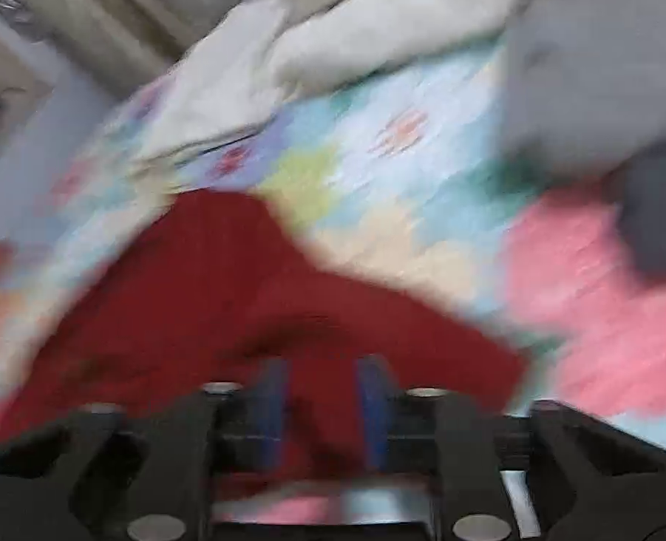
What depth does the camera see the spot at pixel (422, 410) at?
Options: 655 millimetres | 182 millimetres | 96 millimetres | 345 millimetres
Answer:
96 millimetres
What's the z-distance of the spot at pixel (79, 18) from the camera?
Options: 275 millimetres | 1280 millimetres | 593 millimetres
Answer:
1280 millimetres
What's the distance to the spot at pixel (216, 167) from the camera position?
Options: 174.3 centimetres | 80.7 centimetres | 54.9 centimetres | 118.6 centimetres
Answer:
54.9 centimetres
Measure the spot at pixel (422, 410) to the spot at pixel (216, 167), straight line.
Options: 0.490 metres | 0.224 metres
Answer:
0.490 metres
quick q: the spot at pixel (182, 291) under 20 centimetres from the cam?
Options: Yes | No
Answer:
No
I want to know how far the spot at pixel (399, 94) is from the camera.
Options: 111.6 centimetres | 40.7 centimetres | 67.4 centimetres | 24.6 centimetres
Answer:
40.7 centimetres
